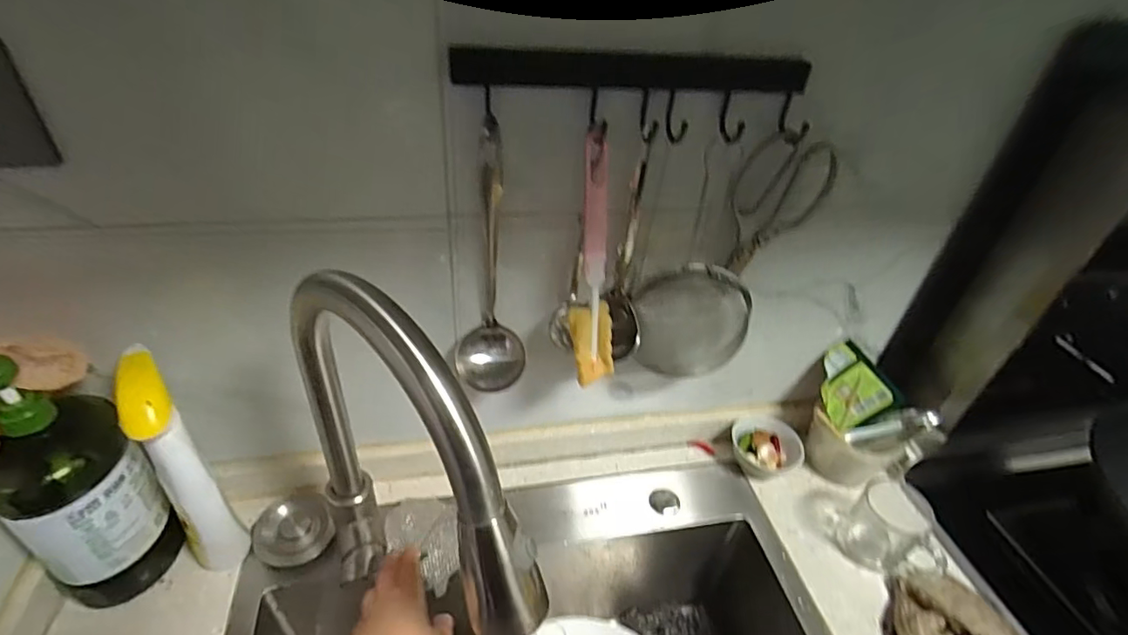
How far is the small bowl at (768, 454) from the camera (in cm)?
71.2
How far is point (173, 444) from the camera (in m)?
0.474
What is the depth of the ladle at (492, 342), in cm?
49.1
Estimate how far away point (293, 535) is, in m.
0.569
